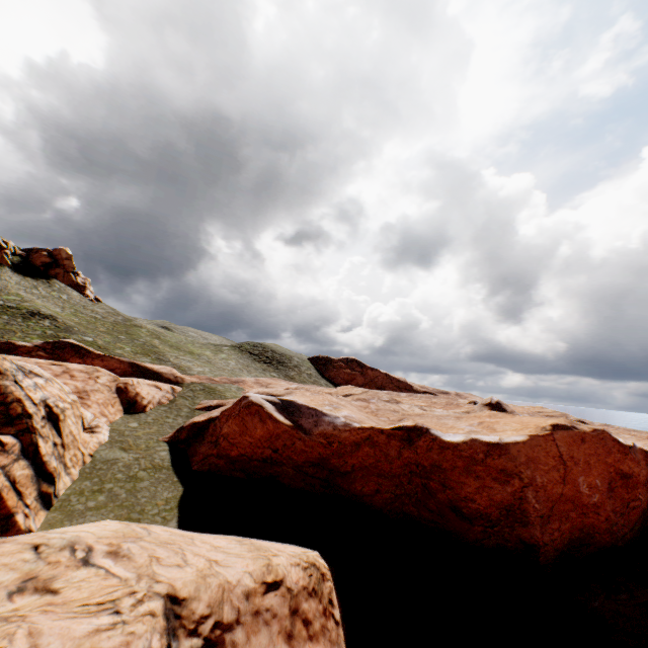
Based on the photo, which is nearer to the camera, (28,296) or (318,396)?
(318,396)

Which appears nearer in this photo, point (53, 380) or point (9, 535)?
point (9, 535)

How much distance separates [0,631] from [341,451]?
15.5 m

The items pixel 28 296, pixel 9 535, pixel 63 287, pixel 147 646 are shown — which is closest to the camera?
pixel 147 646

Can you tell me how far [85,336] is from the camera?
41.3 meters

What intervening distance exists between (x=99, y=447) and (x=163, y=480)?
5.38 metres

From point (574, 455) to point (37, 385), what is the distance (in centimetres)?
3082

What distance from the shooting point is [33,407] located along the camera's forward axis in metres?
15.8

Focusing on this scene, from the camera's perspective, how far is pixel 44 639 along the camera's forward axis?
6797mm

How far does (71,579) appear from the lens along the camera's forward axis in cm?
870

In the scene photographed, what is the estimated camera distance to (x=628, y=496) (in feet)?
72.9

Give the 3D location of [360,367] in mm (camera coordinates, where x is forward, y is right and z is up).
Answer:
(68188, 7778, -9056)

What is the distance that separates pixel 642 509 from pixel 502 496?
1404 centimetres

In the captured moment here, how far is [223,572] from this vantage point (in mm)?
10742

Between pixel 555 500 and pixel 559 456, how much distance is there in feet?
8.81

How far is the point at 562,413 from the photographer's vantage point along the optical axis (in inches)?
2068

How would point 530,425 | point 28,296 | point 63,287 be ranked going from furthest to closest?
point 63,287 → point 28,296 → point 530,425

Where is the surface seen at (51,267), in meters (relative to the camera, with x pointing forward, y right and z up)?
(60.56, -51.00, 10.50)

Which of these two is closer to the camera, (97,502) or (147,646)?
(147,646)

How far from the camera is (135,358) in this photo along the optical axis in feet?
131

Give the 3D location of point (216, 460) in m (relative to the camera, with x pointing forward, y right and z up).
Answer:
(21.16, -7.04, -8.89)

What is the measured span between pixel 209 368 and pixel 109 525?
35.2 meters

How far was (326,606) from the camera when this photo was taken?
490 inches
